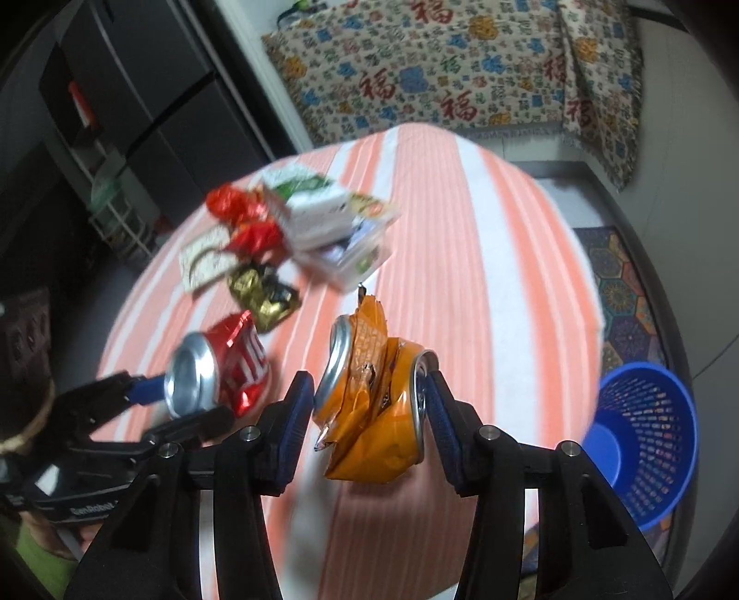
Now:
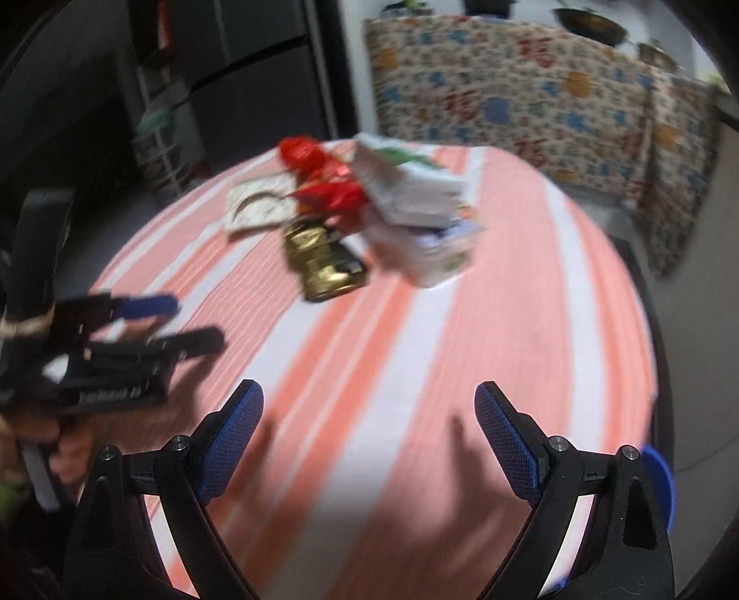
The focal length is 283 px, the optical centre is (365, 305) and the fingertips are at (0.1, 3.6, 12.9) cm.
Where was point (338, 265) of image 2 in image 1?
[272, 298]
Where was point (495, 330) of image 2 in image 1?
[413, 313]
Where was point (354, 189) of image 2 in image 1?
[271, 226]
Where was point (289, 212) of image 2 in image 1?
[231, 259]
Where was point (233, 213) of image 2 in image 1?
[187, 275]
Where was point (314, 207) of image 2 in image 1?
[242, 255]
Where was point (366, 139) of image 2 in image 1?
[267, 178]
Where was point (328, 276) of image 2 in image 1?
[267, 310]
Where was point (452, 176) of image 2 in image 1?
[342, 187]
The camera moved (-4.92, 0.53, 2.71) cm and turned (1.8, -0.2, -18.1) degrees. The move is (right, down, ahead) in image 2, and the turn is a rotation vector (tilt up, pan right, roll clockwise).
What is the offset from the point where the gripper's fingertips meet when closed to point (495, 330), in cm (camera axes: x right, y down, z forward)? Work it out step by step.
Same point in image 1: (413, 313)
Lens distortion: too large to triangulate
Depth ≈ 15.2 cm
Right of the camera ≈ 7.6 cm
Down from the camera ≈ 1.5 cm
Offset = (right, down, depth) - fingertips = (7.6, 1.5, 15.2) - (0.1, 3.6, 12.9) = (7.5, -2.1, 2.3) cm
Between the fingers? no
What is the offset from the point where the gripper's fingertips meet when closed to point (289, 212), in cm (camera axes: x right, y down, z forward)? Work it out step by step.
Same point in image 1: (231, 259)
Lens distortion: too large to triangulate
Depth ≈ 25.2 cm
Right of the camera ≈ -7.3 cm
Down from the camera ≈ -8.9 cm
Offset = (right, down, depth) - fingertips = (-7.3, -8.9, 25.2) - (0.1, 3.6, 12.9) = (-7.4, -12.5, 12.3) cm
Between the fingers? no
